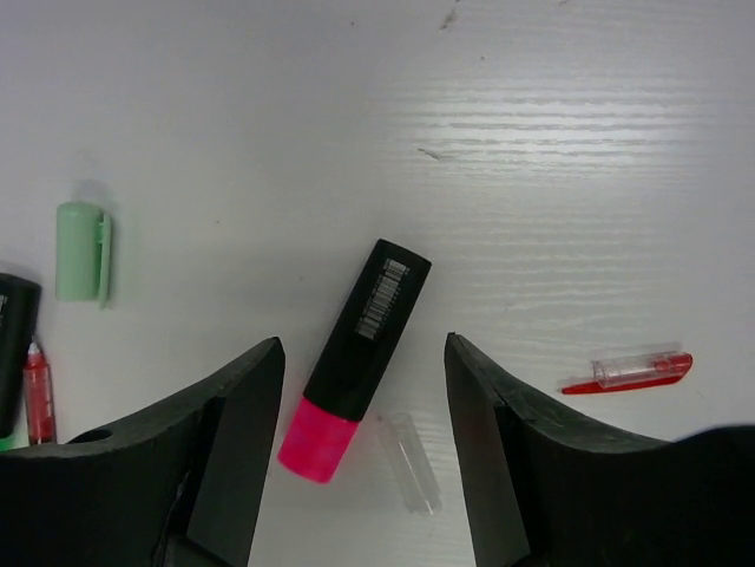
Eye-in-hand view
[request] Does reaching the red pen at column 38, row 386 mean moving the hand left or right? Answer in a sentence.
[reply] Relative to my fingers, the red pen at column 38, row 386 is on my left.
[request] If the end effector travels 4 centimeters straight along where it's pointed, does it stop short of the red pen at column 38, row 386? Yes or no?
[reply] no
